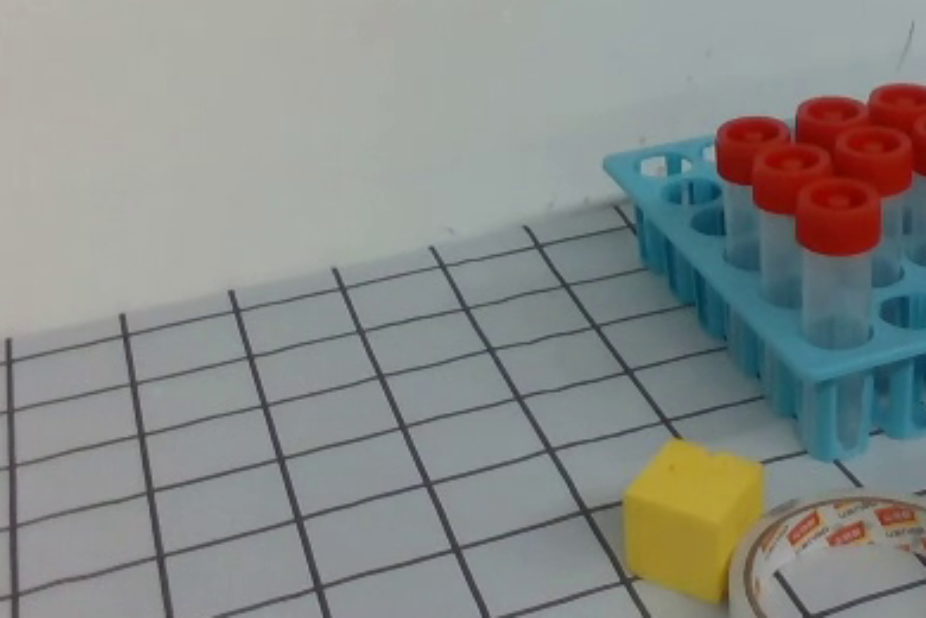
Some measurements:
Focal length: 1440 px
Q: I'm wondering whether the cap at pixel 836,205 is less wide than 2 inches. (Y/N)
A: Y
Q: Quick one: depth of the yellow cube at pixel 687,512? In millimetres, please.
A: Around 459 millimetres.
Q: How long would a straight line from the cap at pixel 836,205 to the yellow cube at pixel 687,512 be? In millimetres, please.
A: approx 122 millimetres
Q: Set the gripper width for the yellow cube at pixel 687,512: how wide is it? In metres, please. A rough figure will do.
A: Roughly 0.04 metres.
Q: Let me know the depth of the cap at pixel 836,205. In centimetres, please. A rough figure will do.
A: Its depth is about 51 centimetres.
